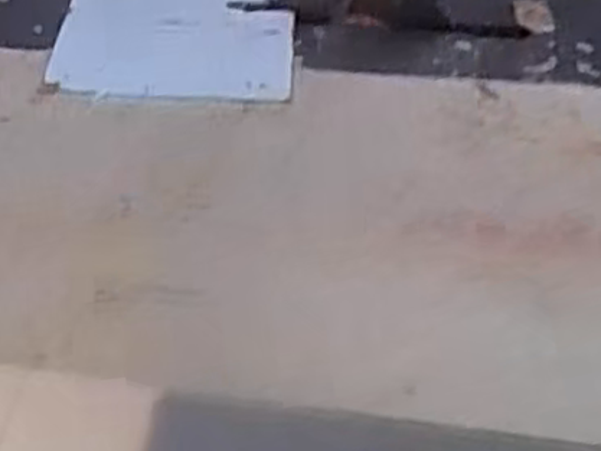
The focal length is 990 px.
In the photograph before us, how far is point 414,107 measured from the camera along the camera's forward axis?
665 millimetres

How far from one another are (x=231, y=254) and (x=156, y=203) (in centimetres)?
5.8

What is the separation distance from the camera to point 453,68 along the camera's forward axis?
0.705 m

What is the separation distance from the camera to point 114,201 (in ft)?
1.890

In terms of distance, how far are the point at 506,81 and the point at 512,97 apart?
0.064 feet

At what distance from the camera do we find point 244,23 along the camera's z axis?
0.720 metres

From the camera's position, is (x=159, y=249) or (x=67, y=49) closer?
(x=159, y=249)

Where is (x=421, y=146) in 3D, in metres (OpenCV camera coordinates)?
(0.072, -0.048, 0.630)

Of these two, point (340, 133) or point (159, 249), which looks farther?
point (340, 133)

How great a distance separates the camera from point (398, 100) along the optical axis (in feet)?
2.210

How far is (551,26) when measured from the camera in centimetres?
75.5

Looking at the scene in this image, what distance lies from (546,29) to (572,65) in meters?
0.052

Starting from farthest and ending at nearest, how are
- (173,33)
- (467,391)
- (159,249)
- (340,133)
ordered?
1. (173,33)
2. (340,133)
3. (159,249)
4. (467,391)

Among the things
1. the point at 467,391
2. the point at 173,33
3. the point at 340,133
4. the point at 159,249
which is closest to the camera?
the point at 467,391

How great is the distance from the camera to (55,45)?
692 millimetres

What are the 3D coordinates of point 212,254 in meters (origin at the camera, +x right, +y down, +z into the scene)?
(-0.049, 0.016, 0.552)

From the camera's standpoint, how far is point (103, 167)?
0.597 metres

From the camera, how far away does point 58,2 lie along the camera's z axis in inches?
29.01

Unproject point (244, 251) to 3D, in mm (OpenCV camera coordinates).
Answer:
(-32, 15, 557)

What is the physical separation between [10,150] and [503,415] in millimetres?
330

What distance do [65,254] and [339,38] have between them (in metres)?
0.279

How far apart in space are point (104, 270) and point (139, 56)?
0.204m
